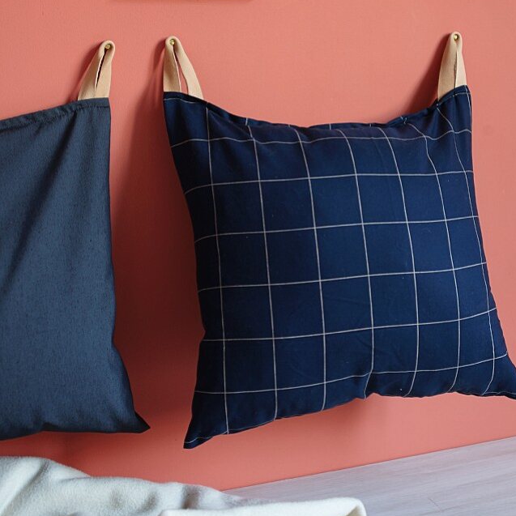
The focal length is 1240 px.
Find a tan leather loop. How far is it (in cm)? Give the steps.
Location: (452, 66)
Opposite edges: (441, 98), (458, 31)
Span in the image = sqrt((458 - 441)^2 + (98 - 31)^2) = 69 px
Real span ≈ 11.8 cm
Distance from the camera = focal length * real span / span in the image = 1240 * 11.8 / 69 = 212.1 cm
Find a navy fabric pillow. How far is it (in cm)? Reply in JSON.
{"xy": [336, 263], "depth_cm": 186.9}
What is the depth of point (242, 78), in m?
2.026
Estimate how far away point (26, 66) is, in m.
1.921
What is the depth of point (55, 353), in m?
1.808
